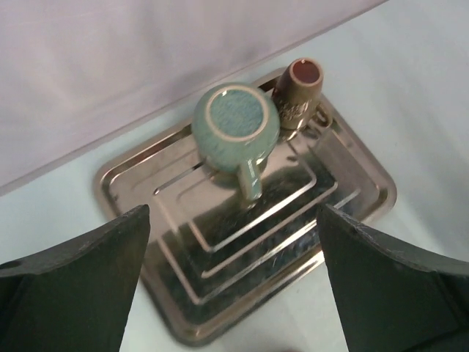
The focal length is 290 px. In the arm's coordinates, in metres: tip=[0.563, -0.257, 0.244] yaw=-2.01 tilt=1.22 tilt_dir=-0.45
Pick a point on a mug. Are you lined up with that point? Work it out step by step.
Mug: at (235, 126)
Going straight down, the gripper lands at: (228, 251)
Error right in the picture ~ 0.006 m
Error up in the picture ~ 0.126 m
Picture right, in the arm's axes = (cos(yaw), sin(yaw)) = (cos(-2.01), sin(-2.01)) = (-0.425, -0.905)
Picture up, in the arm's axes = (-sin(yaw), cos(yaw)) = (0.905, -0.425)
Move = error right * picture right + error up * picture up = 0.006 * (-0.425, -0.905) + 0.126 * (0.905, -0.425) = (0.111, -0.059) m
Goal = tip + move = (0.563, -0.257) + (0.111, -0.059) = (0.674, -0.316) m
Length of the move = sqrt(0.111**2 + (-0.059)**2) = 0.126 m
Lined up (within 0.02 m)? 0.126 >= 0.02, so no
